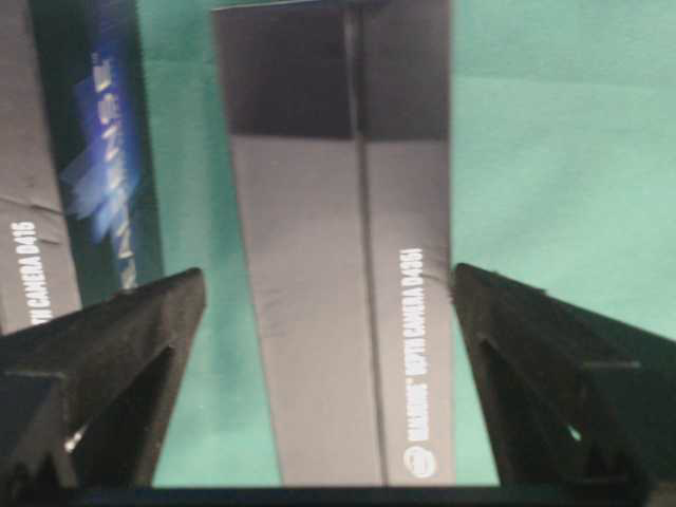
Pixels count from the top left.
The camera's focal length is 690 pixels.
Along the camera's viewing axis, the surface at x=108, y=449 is 121 millimetres out.
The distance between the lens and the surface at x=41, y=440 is 87 millimetres.
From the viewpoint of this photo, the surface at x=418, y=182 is 164 millimetres away.
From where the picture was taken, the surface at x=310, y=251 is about 173 millimetres away.
